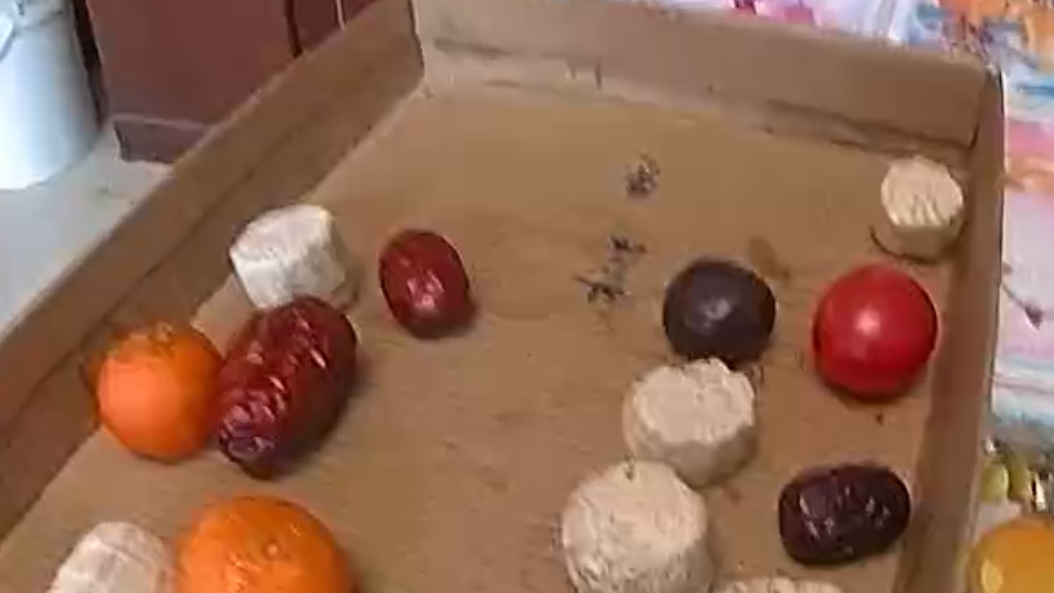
Pick the bigger one in real life: the white bucket at pixel (8, 62) or the red tomato at pixel (877, 332).
Answer: The white bucket
depth check: moving the dark plum at pixel (719, 312) to the white bucket at pixel (8, 62), does it go closer to the camera or farther from it?
Answer: Farther
The shallow cardboard tray at pixel (686, 37) stays put; if you carried the white bucket at pixel (8, 62) there, would you move it right or left across the image?
Answer: Right
The white bucket at pixel (8, 62) is staying where it is; to get the red tomato at pixel (877, 332) there, must it go farther from the camera or closer to it?
Answer: Farther
Moving the white bucket at pixel (8, 62) toward the red tomato at pixel (877, 332): is that a move to the left or to the right in this view?
Answer: Right
Which direction, right or left, would a robot push the white bucket at pixel (8, 62) to get it to the dark plum at pixel (719, 312)?
Answer: Right
If someone dragged the shallow cardboard tray at pixel (686, 37) to the white bucket at pixel (8, 62), would that drag bring the object closer to the camera or farther from it?
Answer: Farther
